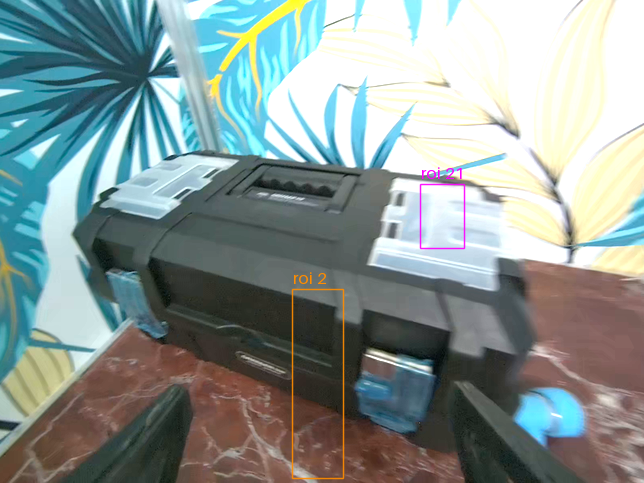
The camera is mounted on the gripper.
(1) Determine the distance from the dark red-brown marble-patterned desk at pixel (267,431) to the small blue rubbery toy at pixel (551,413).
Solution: 10.5 in
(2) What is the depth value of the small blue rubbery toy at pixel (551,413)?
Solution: 9.7 in
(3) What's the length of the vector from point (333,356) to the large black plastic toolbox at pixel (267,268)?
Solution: 3.1 in
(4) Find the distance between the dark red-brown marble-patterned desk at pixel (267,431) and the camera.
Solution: 10.8 in
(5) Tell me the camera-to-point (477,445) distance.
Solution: 3.2 in
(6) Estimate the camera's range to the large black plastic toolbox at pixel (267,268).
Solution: 7.9 in
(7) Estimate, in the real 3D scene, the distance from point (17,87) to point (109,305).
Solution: 11.0 in
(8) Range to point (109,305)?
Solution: 16.1 in
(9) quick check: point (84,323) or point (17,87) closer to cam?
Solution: point (17,87)
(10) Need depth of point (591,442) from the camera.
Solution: 10.2 in
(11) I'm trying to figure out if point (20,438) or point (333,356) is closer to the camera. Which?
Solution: point (333,356)
